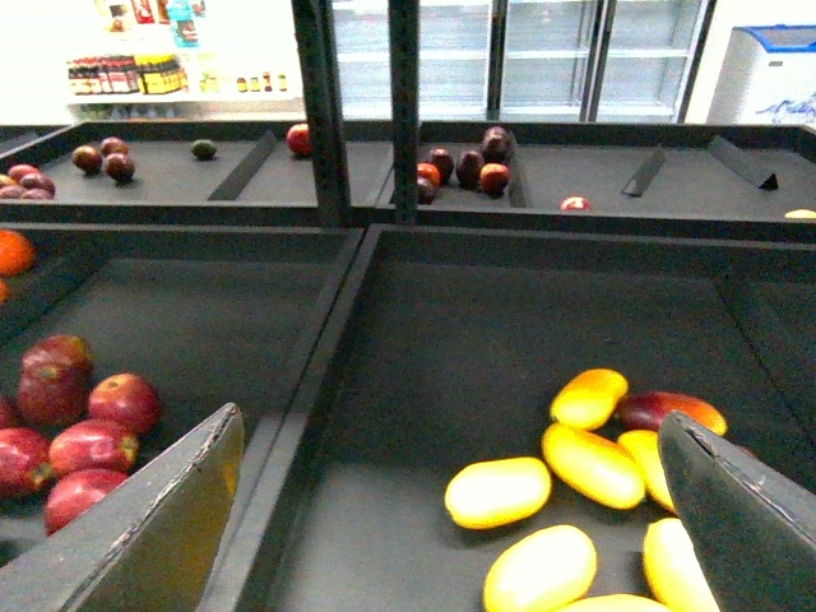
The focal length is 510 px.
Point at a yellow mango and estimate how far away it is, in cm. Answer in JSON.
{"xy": [500, 491], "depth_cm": 49.3}
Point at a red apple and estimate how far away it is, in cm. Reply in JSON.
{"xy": [125, 400], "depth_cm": 59.0}
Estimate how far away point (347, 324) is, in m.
0.707
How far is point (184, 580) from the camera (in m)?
0.079
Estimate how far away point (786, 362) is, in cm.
67.7
